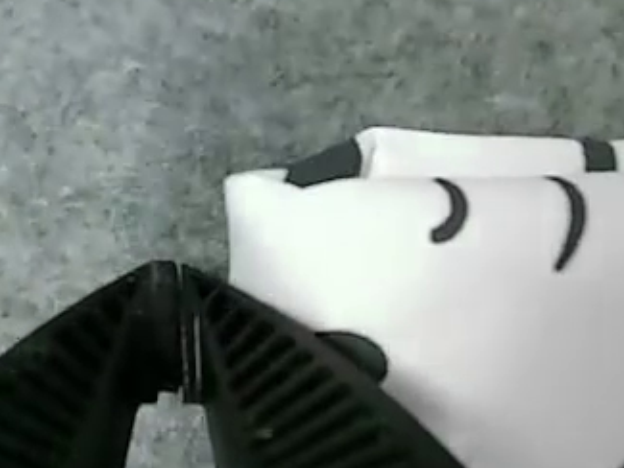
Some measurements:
Q: Distance between the spot at pixel (296, 355) and the spot at pixel (350, 56) please
Report lengths in mm.
A: 42 mm.
Q: Distance between the spot at pixel (482, 66) and the spot at pixel (91, 388) please
Report lengths in mm.
A: 67 mm.
Q: Distance between the spot at pixel (567, 181) and the spot at pixel (96, 73) please
Report lengths in mm.
A: 64 mm.
